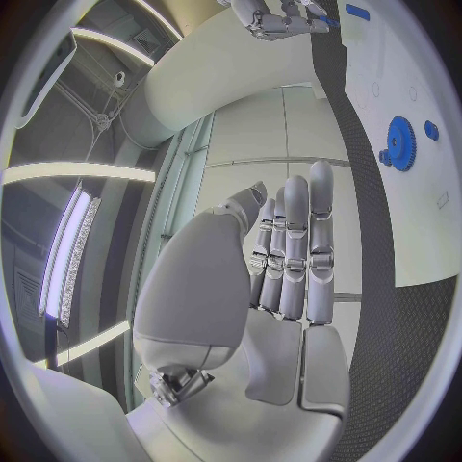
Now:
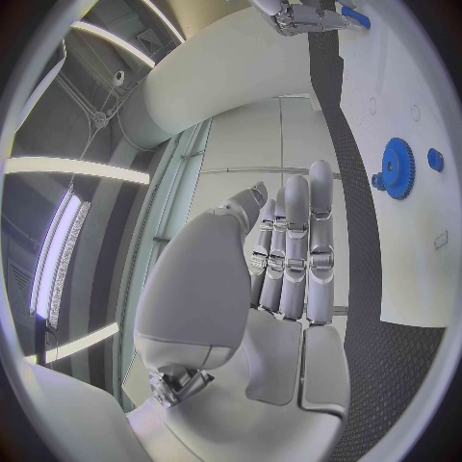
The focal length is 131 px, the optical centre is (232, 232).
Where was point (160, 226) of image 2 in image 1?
[167, 223]
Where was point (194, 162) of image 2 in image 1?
[199, 157]
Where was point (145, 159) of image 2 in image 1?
[150, 157]
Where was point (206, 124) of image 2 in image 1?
[209, 118]
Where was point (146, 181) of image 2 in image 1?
[152, 179]
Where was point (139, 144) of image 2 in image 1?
[142, 144]
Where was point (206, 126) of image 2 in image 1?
[209, 120]
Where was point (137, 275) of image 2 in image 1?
[146, 273]
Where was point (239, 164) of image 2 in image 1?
[244, 155]
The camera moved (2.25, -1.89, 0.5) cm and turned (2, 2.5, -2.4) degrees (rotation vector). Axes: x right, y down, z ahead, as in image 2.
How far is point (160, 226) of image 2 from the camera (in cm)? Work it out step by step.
Same point in image 1: (167, 223)
Lens distortion: too large to triangulate
Depth ≈ 175.5 cm
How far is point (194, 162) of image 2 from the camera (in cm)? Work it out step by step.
Same point in image 1: (199, 157)
Lens distortion: too large to triangulate
Depth ≈ 205.2 cm
